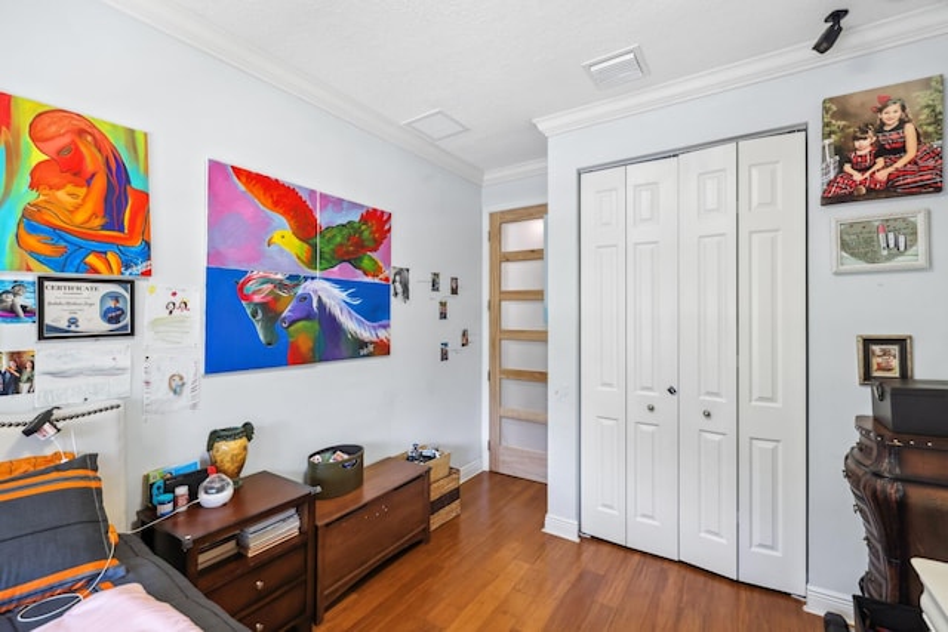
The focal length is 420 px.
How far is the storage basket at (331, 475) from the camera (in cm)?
222.7
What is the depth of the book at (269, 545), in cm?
172.8
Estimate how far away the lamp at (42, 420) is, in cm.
137.0
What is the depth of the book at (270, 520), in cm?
177.0
